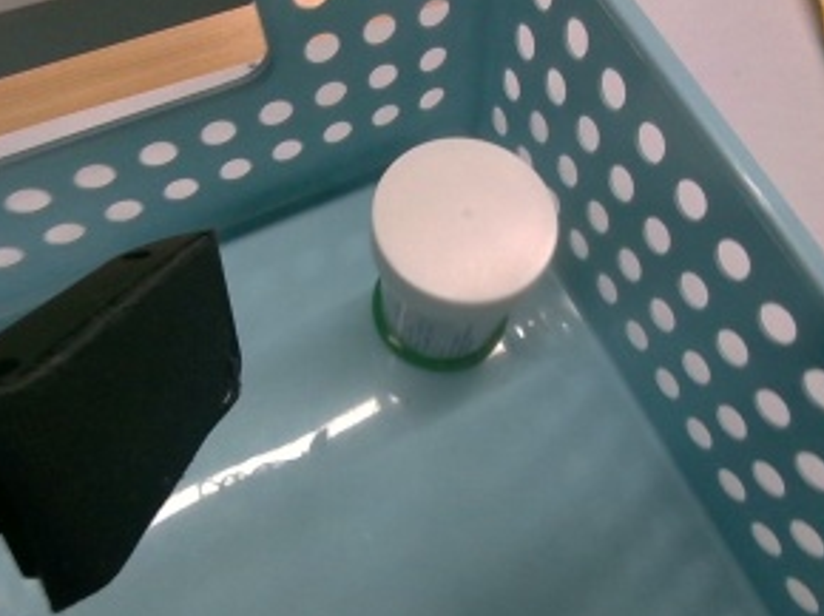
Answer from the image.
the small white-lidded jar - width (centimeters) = 3.8
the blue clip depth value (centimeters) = not in frame
